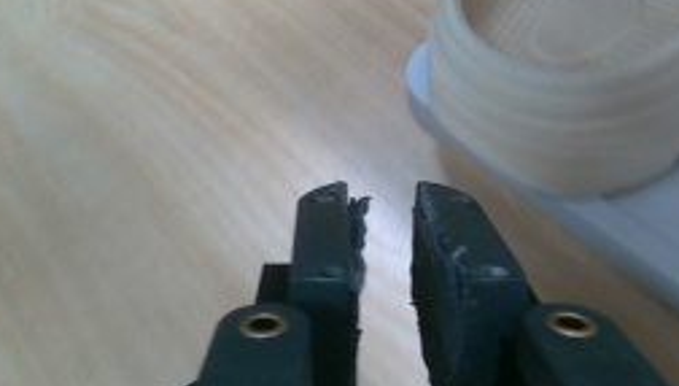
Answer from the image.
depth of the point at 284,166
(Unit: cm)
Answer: approximately 22.6 cm
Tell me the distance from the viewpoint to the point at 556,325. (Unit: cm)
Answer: approximately 7.2 cm
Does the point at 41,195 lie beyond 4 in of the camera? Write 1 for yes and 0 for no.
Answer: 1
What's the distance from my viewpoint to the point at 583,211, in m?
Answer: approximately 0.182 m
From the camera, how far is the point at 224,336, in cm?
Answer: approximately 6.9 cm
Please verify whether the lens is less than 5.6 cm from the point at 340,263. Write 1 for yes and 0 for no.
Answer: 0
